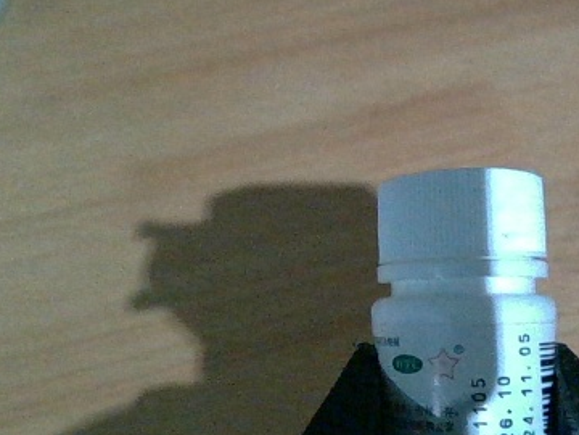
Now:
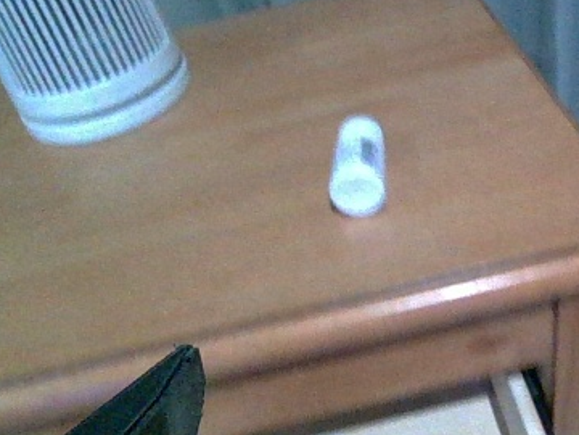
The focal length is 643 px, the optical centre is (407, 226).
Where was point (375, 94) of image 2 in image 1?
[413, 77]
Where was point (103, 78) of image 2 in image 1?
out of view
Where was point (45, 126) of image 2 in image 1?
out of view
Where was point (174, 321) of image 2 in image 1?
out of view
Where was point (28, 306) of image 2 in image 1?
out of view
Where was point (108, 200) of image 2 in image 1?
out of view
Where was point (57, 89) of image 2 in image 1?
out of view
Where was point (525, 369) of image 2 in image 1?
out of view
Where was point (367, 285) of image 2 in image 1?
out of view
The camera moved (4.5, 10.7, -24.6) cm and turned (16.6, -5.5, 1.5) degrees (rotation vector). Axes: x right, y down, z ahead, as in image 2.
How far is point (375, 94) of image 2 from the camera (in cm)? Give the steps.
Match in image 1: (413, 77)
Lens distortion: small
Without the rotation = (413, 77) rotated by (-16.6, 5.5, -1.5) degrees = (473, 265)
Shift in y = 265 - 94 = 171 px
Pixels from centre = 265 - 226 = 39 px
Depth = (focal length · move down - pixels from centre · move ahead) / shift = (643 · 10.7 - 39 · (-24.6)) / 171 = (6880.1 - (-959.4)) / 171 = 7839.5 / 171 = 45.8 cm
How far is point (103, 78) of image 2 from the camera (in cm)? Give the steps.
Match in image 1: out of view, so can't triangulate
Depth by eye ≈ 45.3 cm
